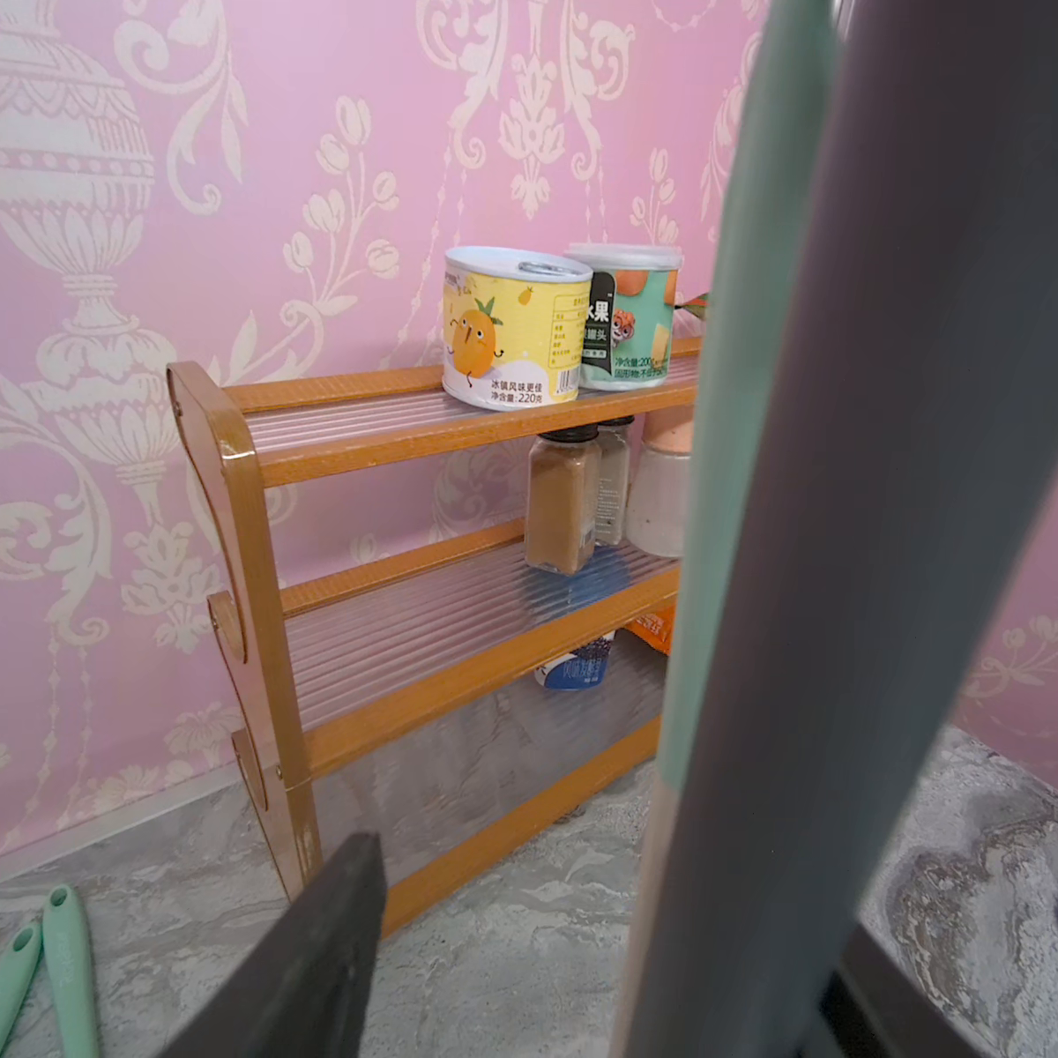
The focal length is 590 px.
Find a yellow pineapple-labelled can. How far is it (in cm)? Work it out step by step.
Location: (516, 295)
Opposite edges: (443, 322), (582, 338)
Size in the image = sqrt((582 - 443)**2 + (338 - 322)**2) = 140 px
Physical size ~ 7.0 cm
Depth = focal length * physical size / size in the image = 590 * 7.0 / 140 = 29.5 cm
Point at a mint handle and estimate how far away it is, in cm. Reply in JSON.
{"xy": [11, 979], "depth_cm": 32.0}
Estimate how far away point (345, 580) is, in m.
0.398
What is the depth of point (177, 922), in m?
0.357
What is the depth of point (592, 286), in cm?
32.1
